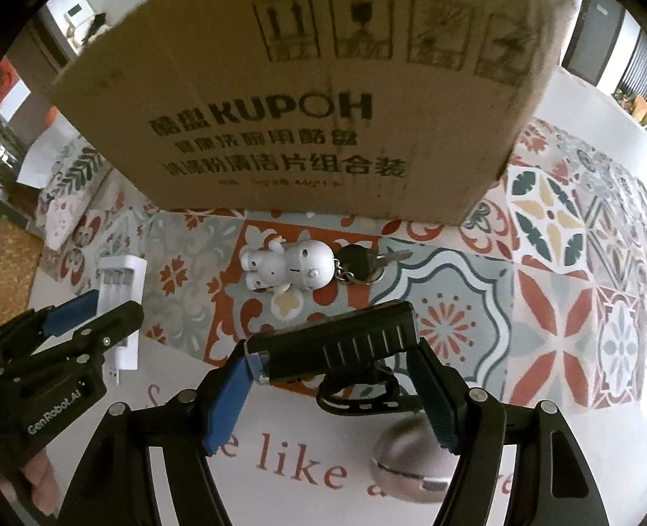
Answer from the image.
Prompt: I need to know which of point x=205, y=94 and point x=357, y=466 is farther from the camera.
(1) point x=205, y=94 (2) point x=357, y=466
Response: 2

Prompt: Tell me the distance from the viewpoint to point x=385, y=229.
(1) 0.16 m (2) 0.04 m (3) 0.08 m
Response: 1

Prompt: In three-dimensional space, how far apart are point x=146, y=282 and point x=357, y=466?
(1) 0.43 m (2) 0.19 m (3) 0.63 m (4) 0.29 m
Response: 2

Prompt: Find the depth of point x=310, y=478.
(1) 0.47 m (2) 0.23 m (3) 0.11 m
Response: 3

